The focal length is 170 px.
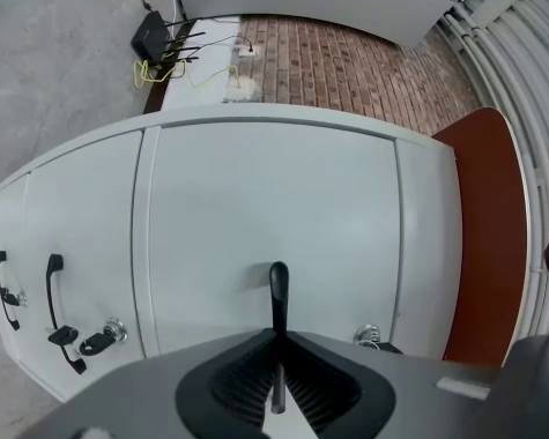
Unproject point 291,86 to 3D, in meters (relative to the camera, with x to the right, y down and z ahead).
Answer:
(0.078, -0.635, 0.737)

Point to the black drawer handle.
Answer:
[280,288]

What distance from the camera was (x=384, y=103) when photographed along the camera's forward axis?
0.761 meters

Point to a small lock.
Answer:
(368, 332)

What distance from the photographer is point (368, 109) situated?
0.745 meters

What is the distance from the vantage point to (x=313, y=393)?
6.0 centimetres

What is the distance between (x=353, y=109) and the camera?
73.9cm

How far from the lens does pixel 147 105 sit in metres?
0.623

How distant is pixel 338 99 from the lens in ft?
2.430

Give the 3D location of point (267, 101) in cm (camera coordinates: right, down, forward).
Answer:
(-3.2, -52.9, 71.7)

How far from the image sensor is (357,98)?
75.1cm

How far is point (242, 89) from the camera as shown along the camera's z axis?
2.366 feet
